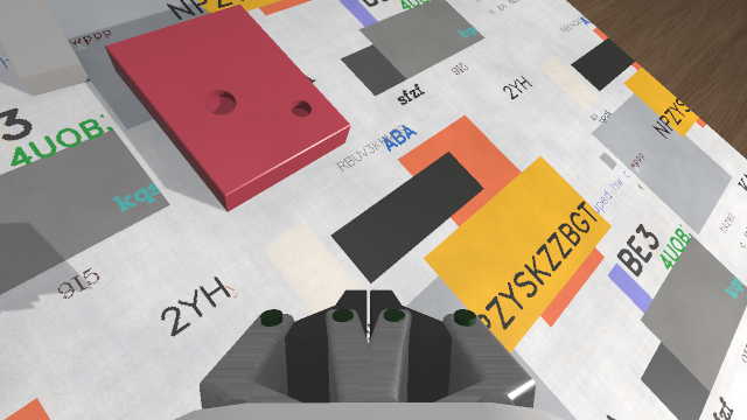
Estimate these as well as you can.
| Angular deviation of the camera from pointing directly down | 30 deg |
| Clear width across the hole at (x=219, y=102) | 14mm |
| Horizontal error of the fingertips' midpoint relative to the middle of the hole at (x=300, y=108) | 107mm |
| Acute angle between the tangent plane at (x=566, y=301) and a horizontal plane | 0 deg |
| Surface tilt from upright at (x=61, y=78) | 0 deg |
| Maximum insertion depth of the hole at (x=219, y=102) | 4mm |
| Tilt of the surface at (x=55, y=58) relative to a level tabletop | 0 deg |
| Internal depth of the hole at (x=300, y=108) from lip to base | 6mm |
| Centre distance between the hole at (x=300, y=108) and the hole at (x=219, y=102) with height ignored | 36mm |
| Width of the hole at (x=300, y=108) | 10mm |
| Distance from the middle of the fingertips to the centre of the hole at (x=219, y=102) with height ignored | 116mm |
